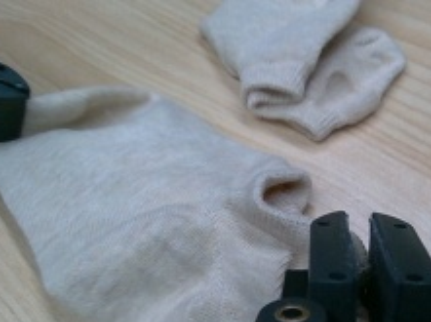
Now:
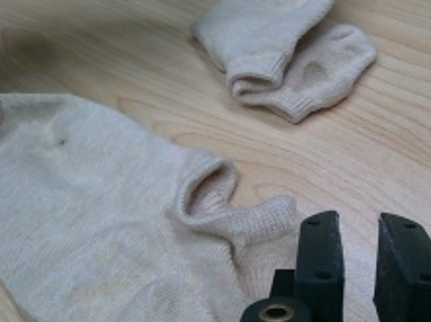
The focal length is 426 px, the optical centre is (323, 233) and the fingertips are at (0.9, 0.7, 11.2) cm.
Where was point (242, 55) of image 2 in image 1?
[259, 62]
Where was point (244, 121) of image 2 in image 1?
[260, 137]
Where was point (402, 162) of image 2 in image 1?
out of view
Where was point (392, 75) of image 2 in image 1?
[424, 87]
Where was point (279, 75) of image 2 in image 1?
[300, 87]
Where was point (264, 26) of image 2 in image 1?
[282, 28]
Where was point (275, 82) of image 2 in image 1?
[297, 96]
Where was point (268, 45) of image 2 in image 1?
[288, 53]
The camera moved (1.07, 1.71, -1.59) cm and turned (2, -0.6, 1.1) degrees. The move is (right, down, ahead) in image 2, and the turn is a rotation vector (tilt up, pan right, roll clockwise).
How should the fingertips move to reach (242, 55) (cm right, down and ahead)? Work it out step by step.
Match in image 1: (259, 62)
Lens distortion: small
Without the rotation = (259, 62) rotated by (-2, 0.6, -1.1) degrees = (261, 80)
Parallax in y = 80 - 55 = 25 px
Pixels from centre = 80 - 233 = -153 px
Depth = (focal length · move down - pixels from centre · move ahead) / parallax = (426 · 1.71 - (-153) · (-1.59)) / 25 = (728.46 - 243.27) / 25 = 485.19 / 25 = 19.4 cm
Right of the camera = (x - centre x) · depth / focal length = (242 - 323) · 19.4 / 426 = -3.7 cm
Down from the camera = (y - centre y) · depth / focal length = (55 - 233) · 19.4 / 426 = -8.1 cm
Offset = (right, down, depth) - fingertips = (-3.7, -8.1, 19.4) - (0.9, 0.7, 11.2) = (-4.6, -8.8, 8.2) cm
Between the fingers? no
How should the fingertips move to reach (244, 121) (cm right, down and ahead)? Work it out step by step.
Match in image 1: (260, 137)
Lens distortion: small
Without the rotation = (260, 137) rotated by (-2, 0.6, -1.1) degrees = (263, 154)
Parallax in y = 154 - 121 = 33 px
Pixels from centre = 154 - 233 = -79 px
Depth = (focal length · move down - pixels from centre · move ahead) / parallax = (426 · 1.71 - (-79) · (-1.59)) / 33 = (728.46 - 125.61) / 33 = 602.85 / 33 = 18.3 cm
Right of the camera = (x - centre x) · depth / focal length = (244 - 323) · 18.3 / 426 = -3.4 cm
Down from the camera = (y - centre y) · depth / focal length = (121 - 233) · 18.3 / 426 = -4.8 cm
Offset = (right, down, depth) - fingertips = (-3.4, -4.8, 18.3) - (0.9, 0.7, 11.2) = (-4.3, -5.5, 7.1) cm
Between the fingers? no
